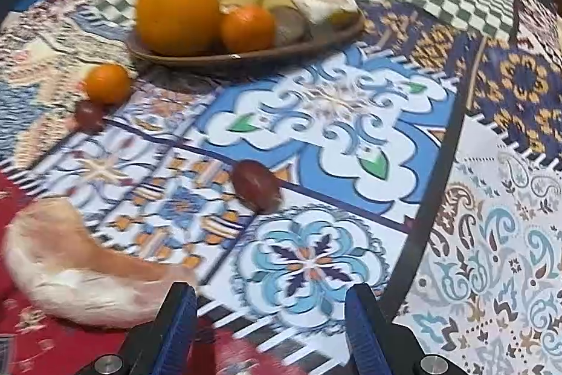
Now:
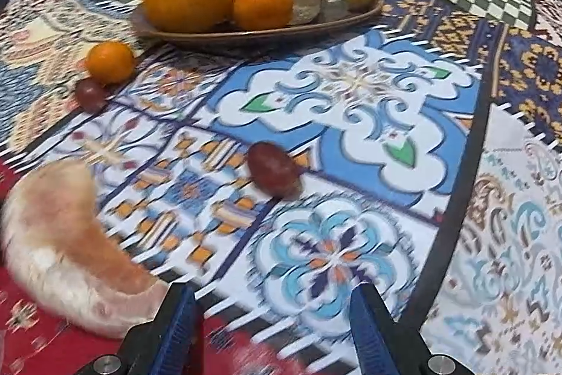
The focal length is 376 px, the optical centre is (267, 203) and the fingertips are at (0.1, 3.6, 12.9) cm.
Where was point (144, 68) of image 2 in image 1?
[138, 88]
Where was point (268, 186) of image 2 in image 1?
[251, 201]
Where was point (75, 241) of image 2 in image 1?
[78, 251]
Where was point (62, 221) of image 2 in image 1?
[65, 234]
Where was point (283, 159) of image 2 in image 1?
[265, 175]
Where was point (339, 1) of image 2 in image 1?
[321, 22]
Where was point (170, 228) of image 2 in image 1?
[163, 240]
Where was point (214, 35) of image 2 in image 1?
[203, 58]
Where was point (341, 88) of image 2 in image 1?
[321, 106]
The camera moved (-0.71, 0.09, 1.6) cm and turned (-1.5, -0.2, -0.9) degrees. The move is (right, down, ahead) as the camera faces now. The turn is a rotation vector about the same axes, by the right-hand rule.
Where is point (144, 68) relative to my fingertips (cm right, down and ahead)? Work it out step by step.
Same point in image 1: (138, 88)
Lens distortion: too large to triangulate
Depth by eye ≈ 22.7 cm
Right of the camera ≈ -8.1 cm
Down from the camera ≈ -8.9 cm
Offset = (right, down, depth) - fingertips = (-8.1, -8.9, 22.7) - (0.1, 3.6, 12.9) = (-8.2, -12.5, 9.8) cm
Is that point where the fingertips would close? no
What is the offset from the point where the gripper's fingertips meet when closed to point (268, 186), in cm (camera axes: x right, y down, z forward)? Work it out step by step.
Same point in image 1: (251, 201)
Lens distortion: small
Corrected for the turn = (251, 201) rotated by (1.5, 0.2, 0.9) degrees = (252, 191)
Disparity in x = 252 - 268 = -16 px
Pixels from centre = 252 - 267 = -15 px
Depth = (focal length * move right - pixels from centre * move ahead) / disparity = (376 * (-0.71) - (-15) * 1.6) / (-16) = (-266.96 - (-24)) / (-16) = -242.96 / (-16) = 15.2 cm
Right of the camera = (x - centre x) * depth / focal length = (268 - 267) * 15.2 / 376 = 0.0 cm
Down from the camera = (y - centre y) * depth / focal length = (186 - 203) * 15.2 / 376 = -0.7 cm
Offset = (right, down, depth) - fingertips = (0.0, -0.7, 15.2) - (0.1, 3.6, 12.9) = (-0.1, -4.3, 2.3) cm
Is that point where the fingertips would close? no
